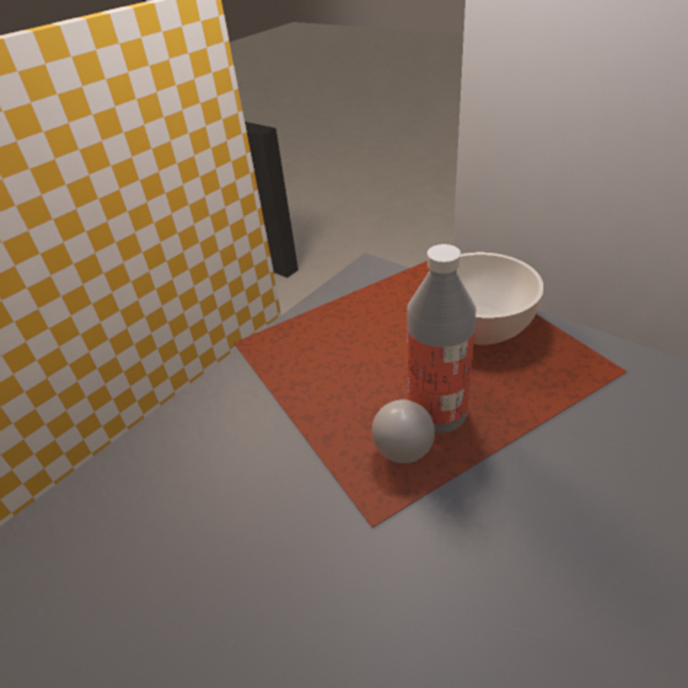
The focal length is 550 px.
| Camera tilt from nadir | 50 deg |
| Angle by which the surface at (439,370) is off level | 90 deg |
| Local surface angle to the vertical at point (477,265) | 6 deg |
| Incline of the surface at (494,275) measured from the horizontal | 74 deg |
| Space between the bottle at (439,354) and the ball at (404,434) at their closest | 0.5 cm |
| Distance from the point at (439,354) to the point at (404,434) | 8.8 cm |
